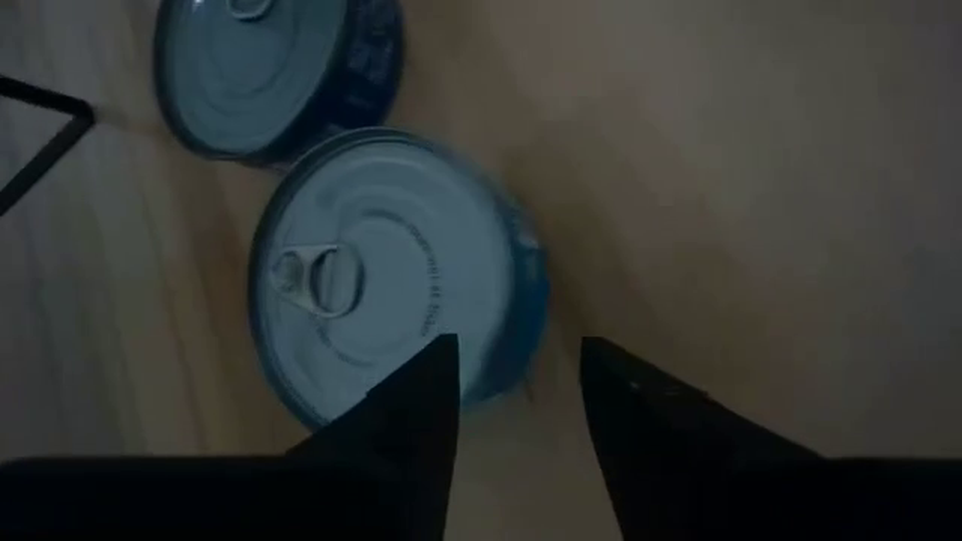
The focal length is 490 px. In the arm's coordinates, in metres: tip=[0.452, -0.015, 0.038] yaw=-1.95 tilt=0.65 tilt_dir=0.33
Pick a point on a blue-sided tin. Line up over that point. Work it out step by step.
Blue-sided tin: pixel (394, 263)
Spot straight below the gripper: (538, 358)
Offset right in the picture ~ -0.031 m
Offset up in the picture ~ 0.022 m
Picture right, in the arm's axes = (cos(yaw), sin(yaw)) = (cos(-1.95), sin(-1.95)) = (-0.370, -0.929)
Picture up, in the arm's axes = (-sin(yaw), cos(yaw)) = (0.929, -0.370)
Move = offset right * picture right + offset up * picture up = -0.031 * (-0.370, -0.929) + 0.022 * (0.929, -0.370) = (0.032, 0.021) m
Goal = tip + move = (0.452, -0.015) + (0.032, 0.021) = (0.484, 0.006) m
Distance to move = sqrt(0.032**2 + 0.021**2) = 0.038 m
Lined up before the move (within 0.02 m)? 0.038 >= 0.02, so no
